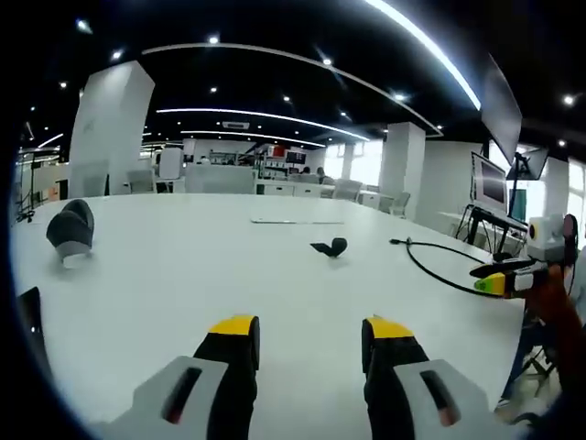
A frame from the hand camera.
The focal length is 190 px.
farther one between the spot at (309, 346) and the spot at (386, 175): spot at (386, 175)
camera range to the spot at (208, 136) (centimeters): 545
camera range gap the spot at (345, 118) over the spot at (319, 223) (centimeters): 403
